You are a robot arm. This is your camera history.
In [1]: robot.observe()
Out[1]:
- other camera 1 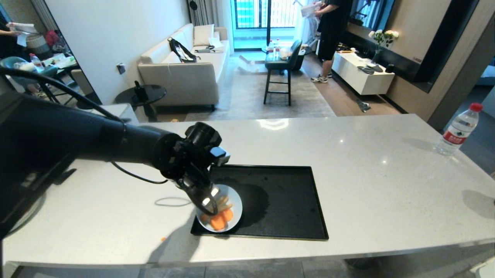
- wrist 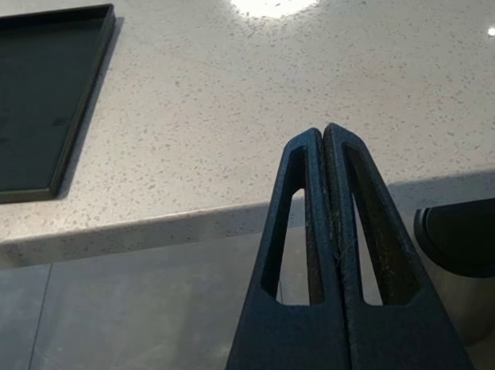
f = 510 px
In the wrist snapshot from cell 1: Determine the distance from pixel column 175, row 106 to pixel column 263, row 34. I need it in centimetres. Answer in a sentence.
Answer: The segment joining pixel column 175, row 106 and pixel column 263, row 34 has a length of 12 cm.
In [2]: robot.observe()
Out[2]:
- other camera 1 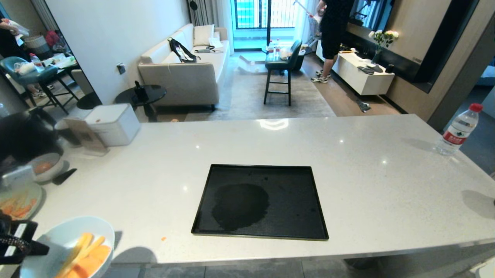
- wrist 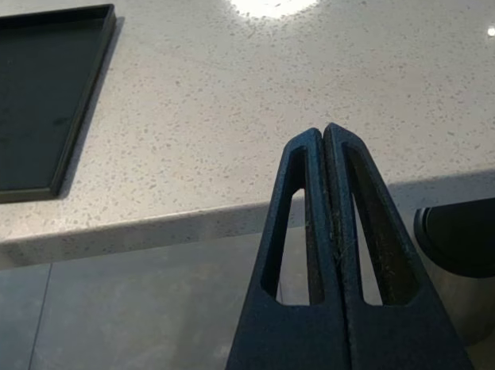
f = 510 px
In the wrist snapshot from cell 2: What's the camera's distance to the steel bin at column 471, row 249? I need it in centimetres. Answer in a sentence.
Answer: The camera is separated from the steel bin at column 471, row 249 by 86 cm.
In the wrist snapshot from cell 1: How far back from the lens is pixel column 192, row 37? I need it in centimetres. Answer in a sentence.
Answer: The camera sees pixel column 192, row 37 at a depth of 50 cm.
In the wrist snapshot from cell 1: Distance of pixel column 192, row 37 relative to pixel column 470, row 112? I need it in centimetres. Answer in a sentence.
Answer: The distance separating pixel column 470, row 112 and pixel column 192, row 37 is roughly 27 cm.
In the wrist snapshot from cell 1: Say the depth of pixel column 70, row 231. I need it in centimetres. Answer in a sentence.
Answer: The estimated depth of pixel column 70, row 231 from the camera is 37 cm.
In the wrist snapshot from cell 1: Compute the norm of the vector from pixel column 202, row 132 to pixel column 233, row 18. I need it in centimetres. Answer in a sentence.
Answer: The segment joining pixel column 202, row 132 and pixel column 233, row 18 has a length of 16 cm.
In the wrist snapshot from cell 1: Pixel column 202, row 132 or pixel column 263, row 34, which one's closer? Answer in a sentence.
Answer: When pixel column 263, row 34 and pixel column 202, row 132 are compared by distance to the camera, the closer is pixel column 202, row 132.
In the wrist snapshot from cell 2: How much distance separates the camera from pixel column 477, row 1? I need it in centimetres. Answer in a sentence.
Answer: Pixel column 477, row 1 is at a depth of 47 cm.
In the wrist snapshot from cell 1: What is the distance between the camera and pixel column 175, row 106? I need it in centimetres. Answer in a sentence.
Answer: Pixel column 175, row 106 is at a depth of 44 cm.
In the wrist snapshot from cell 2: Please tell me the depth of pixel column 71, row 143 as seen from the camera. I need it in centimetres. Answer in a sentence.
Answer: The distance from the camera to pixel column 71, row 143 is 42 cm.
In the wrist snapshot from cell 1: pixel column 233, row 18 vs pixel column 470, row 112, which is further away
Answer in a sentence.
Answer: Of the two, pixel column 233, row 18 and pixel column 470, row 112, the farther is pixel column 233, row 18.
